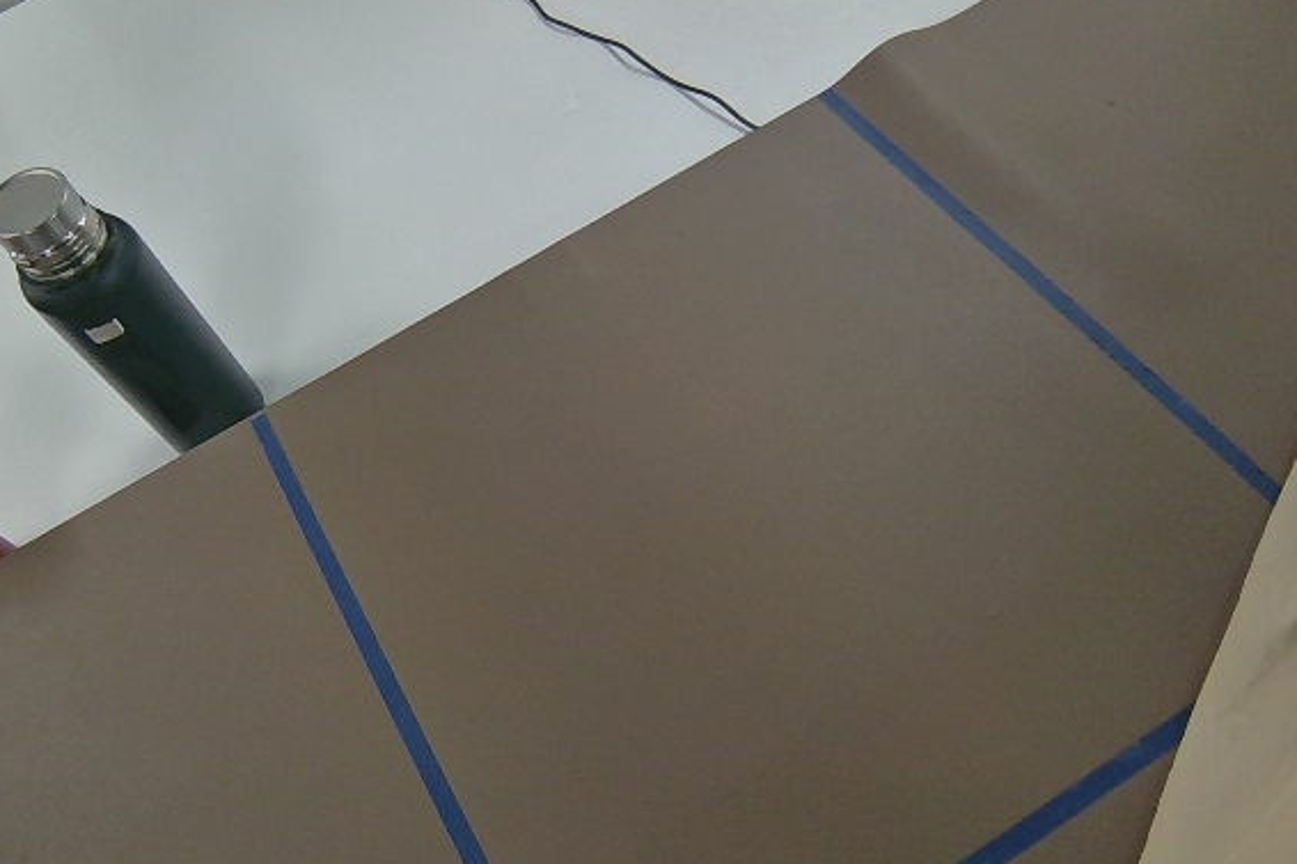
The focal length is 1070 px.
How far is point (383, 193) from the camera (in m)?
0.837
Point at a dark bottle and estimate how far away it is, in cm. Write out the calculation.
Pixel: (92, 276)
Endpoints: (77, 350), (159, 267)
Apparent size = √((159 - 77)² + (350 - 267)²) = 117 px
Real size ≈ 6.5 cm
Depth = focal length · real size / apparent size = 1070 · 6.5 / 117 = 59.4 cm
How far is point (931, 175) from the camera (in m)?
0.619
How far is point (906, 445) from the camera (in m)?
0.540
